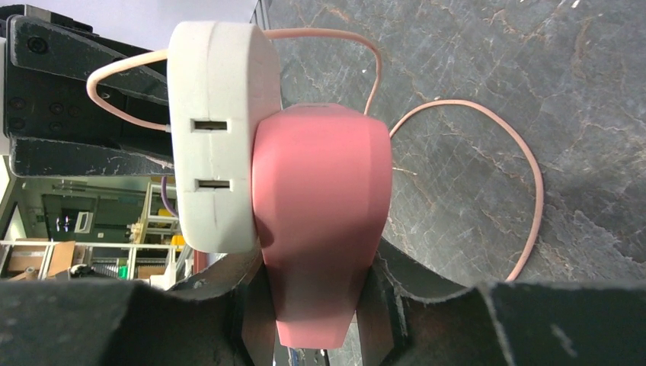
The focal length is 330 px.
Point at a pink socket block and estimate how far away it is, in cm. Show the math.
Pixel: (321, 168)
Endpoints: (257, 226), (383, 226)
Size in pixels = 383 - 257 = 126 px
Physical size ≈ 2.9 cm
Depth = focal length * physical size / size in pixels = 330 * 2.9 / 126 = 7.6 cm
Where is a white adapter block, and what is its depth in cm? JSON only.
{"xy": [222, 76], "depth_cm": 6.5}
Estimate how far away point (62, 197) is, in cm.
386.7
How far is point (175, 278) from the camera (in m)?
1.021
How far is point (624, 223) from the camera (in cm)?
13.9
